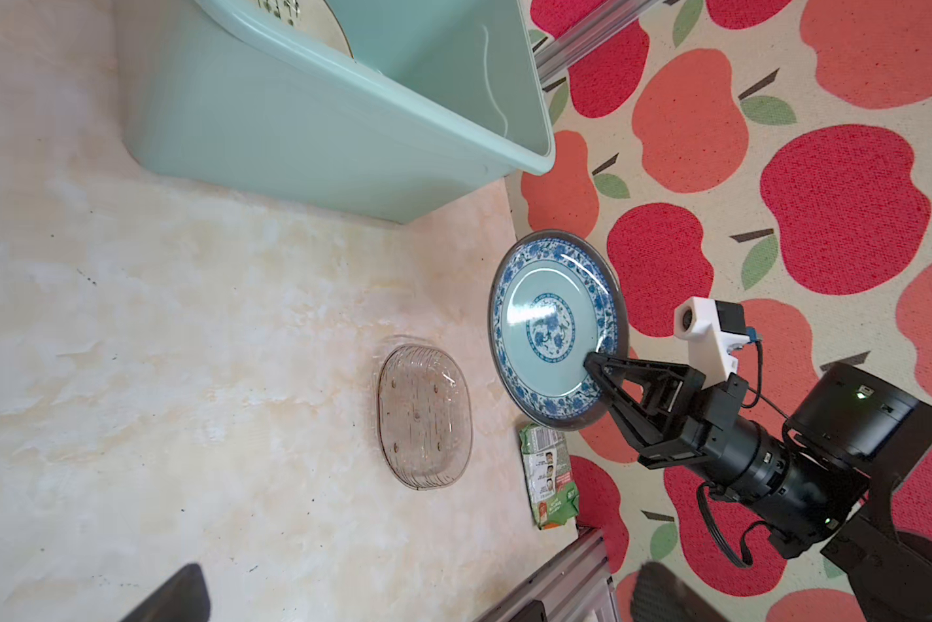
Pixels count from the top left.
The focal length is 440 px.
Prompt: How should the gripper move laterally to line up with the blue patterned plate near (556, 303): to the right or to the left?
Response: Right.

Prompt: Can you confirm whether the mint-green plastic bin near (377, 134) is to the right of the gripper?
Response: No.

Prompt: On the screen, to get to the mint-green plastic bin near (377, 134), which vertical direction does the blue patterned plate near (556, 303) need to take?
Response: Up.

